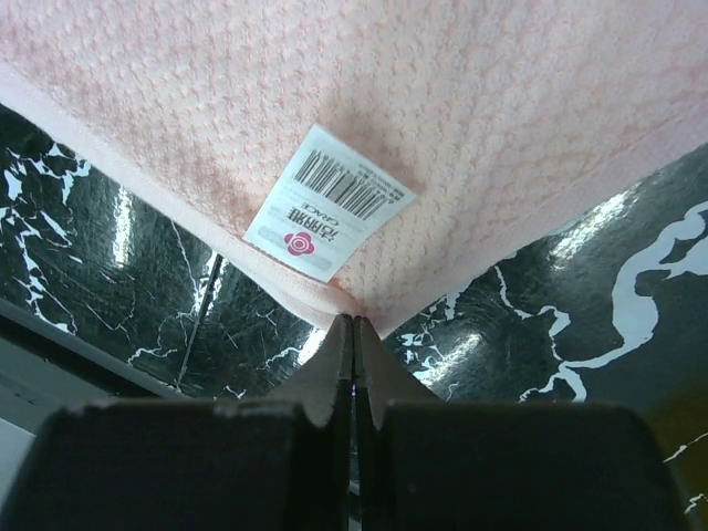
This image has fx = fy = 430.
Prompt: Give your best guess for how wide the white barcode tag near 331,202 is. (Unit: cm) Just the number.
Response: 3.0

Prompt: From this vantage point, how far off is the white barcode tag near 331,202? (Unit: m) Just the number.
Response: 0.121

